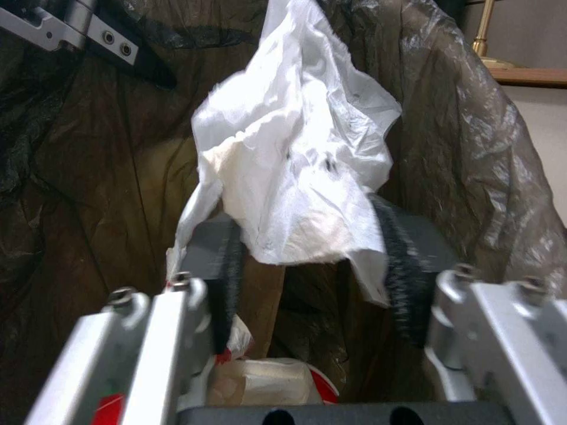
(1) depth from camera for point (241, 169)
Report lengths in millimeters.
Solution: 122 millimetres
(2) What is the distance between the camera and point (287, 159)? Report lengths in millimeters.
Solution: 127 millimetres
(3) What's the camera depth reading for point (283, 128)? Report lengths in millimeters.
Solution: 126 millimetres
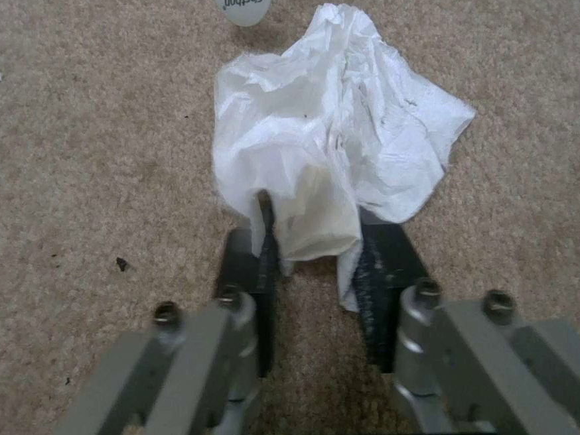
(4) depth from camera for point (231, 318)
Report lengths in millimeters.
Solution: 80 millimetres
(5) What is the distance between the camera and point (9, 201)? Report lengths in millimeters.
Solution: 147 millimetres
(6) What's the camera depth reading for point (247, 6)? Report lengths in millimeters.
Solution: 168 millimetres
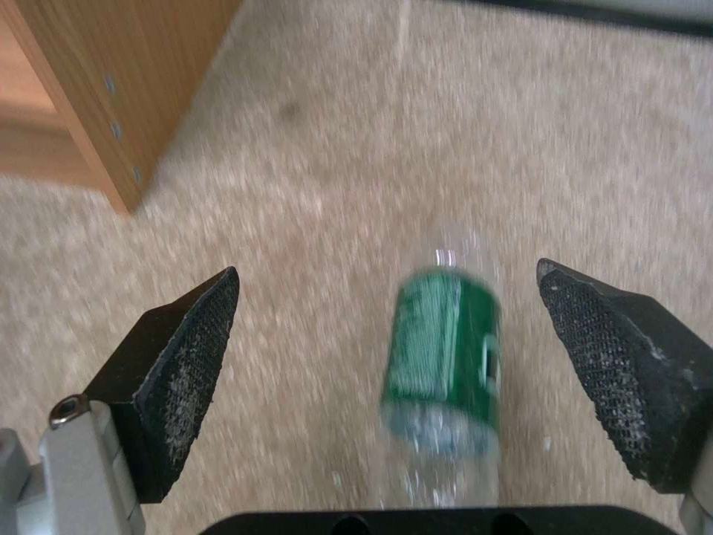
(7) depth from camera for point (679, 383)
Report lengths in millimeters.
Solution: 72 millimetres
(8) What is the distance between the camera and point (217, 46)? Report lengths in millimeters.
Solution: 358 millimetres
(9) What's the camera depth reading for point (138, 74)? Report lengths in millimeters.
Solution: 268 millimetres
